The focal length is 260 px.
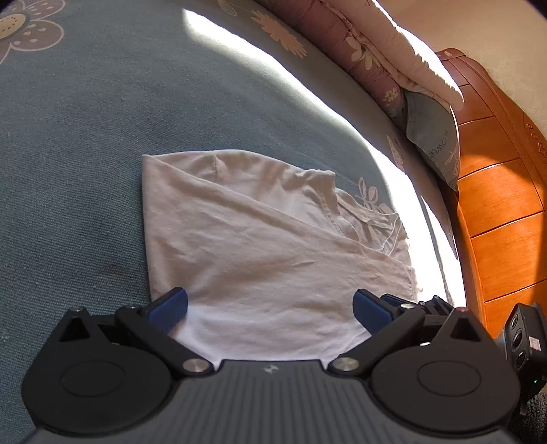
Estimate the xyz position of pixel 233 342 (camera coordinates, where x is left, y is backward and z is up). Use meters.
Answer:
(0.024, -0.150, -0.071)

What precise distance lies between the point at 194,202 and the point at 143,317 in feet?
0.299

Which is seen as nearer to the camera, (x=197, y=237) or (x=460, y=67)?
(x=197, y=237)

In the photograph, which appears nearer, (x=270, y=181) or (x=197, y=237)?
(x=197, y=237)

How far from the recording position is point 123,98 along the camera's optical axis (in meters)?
0.150

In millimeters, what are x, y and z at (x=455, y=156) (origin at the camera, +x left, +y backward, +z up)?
(-692, -747, 279)

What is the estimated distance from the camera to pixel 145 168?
147 millimetres

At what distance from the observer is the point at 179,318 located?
127mm

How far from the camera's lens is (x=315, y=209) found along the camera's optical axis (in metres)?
0.261

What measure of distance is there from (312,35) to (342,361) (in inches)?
27.62

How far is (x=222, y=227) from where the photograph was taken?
17.4 cm

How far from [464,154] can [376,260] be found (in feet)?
3.190

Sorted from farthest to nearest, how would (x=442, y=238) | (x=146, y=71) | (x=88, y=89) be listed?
1. (x=442, y=238)
2. (x=146, y=71)
3. (x=88, y=89)

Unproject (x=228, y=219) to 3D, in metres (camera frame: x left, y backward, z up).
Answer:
(0.031, -0.180, 0.008)

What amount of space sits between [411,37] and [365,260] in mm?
899

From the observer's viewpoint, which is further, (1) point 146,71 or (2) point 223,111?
(2) point 223,111

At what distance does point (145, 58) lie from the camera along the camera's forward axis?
0.570 feet

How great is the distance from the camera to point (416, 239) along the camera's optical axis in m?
0.456

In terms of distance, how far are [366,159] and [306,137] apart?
159 mm

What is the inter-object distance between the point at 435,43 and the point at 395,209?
1693 millimetres

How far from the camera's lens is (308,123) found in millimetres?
320

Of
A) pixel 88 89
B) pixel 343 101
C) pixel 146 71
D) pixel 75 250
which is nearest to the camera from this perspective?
pixel 75 250

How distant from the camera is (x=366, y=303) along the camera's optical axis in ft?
0.404
